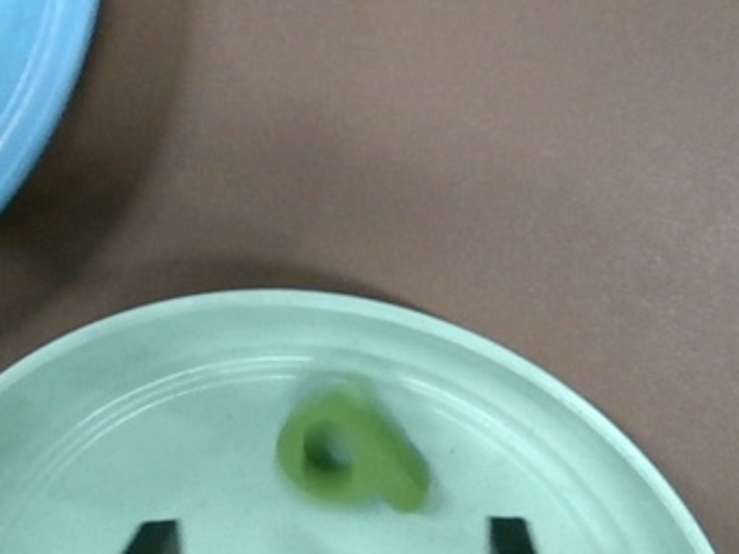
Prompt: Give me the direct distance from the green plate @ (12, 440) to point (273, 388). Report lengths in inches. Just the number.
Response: 2.2

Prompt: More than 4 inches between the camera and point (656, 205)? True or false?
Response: true

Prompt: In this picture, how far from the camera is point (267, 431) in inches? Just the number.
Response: 7.6

